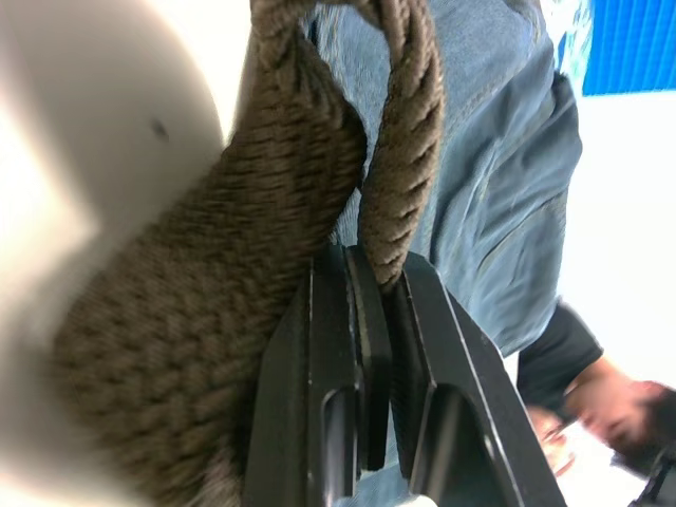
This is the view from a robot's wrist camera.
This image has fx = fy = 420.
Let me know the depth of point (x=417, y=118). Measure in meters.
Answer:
0.064 m.
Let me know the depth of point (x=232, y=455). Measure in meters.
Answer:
0.063 m.
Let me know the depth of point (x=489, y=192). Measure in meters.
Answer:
0.255 m.
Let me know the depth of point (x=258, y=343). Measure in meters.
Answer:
0.071 m.
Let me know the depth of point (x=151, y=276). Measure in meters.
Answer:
0.079 m.
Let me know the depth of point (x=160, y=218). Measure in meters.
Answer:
0.091 m.
